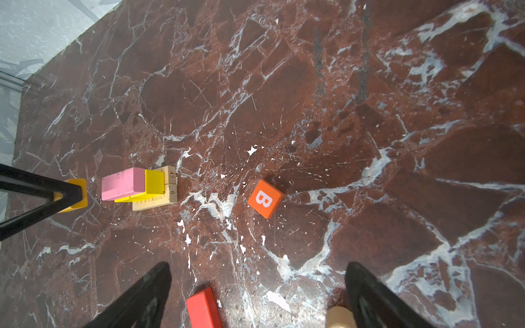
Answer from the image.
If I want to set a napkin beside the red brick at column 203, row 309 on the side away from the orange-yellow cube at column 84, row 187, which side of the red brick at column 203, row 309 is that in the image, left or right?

right

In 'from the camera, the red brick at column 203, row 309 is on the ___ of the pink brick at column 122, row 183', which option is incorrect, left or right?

left

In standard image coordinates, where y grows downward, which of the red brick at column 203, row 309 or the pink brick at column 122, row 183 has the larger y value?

the red brick

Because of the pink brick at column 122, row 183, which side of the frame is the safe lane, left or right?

right

